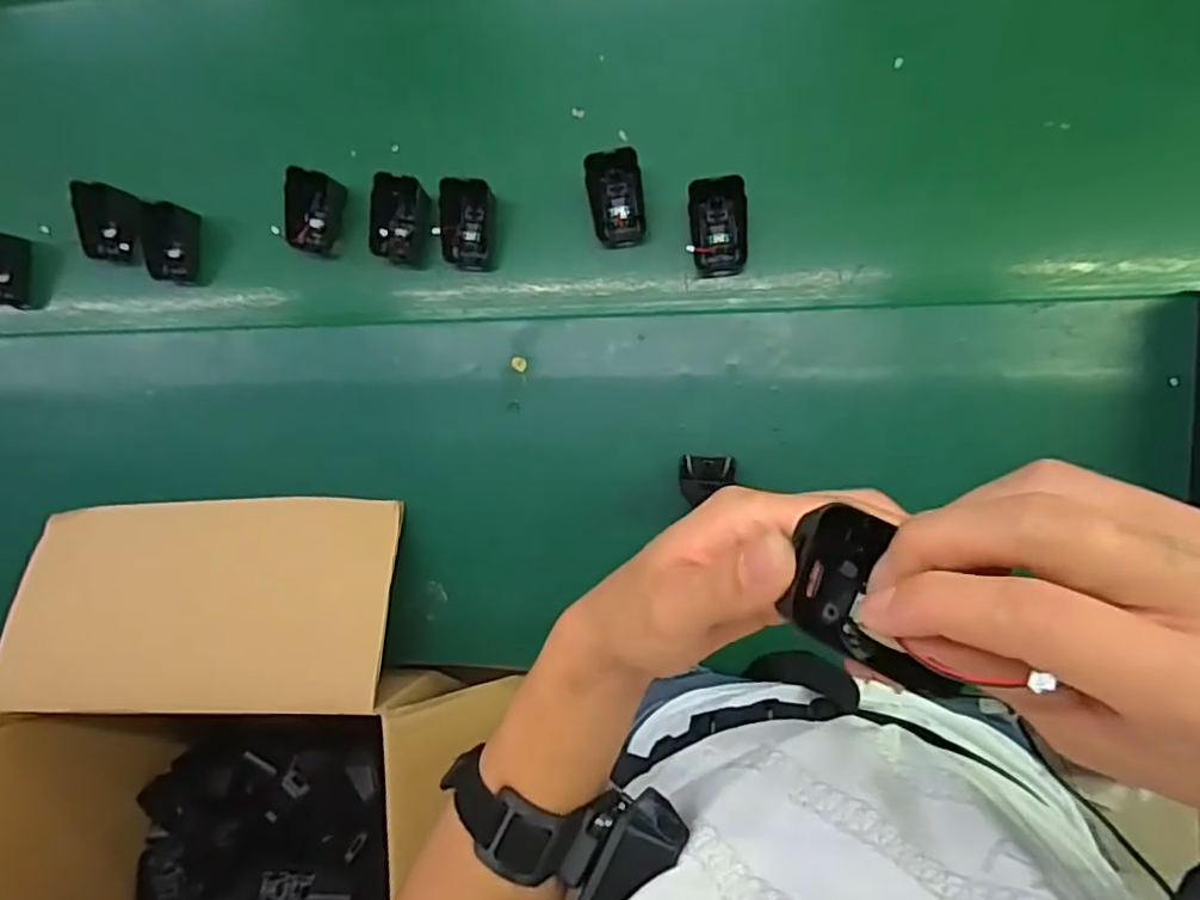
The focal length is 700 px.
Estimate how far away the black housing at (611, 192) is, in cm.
57.8
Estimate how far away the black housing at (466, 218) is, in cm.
59.4
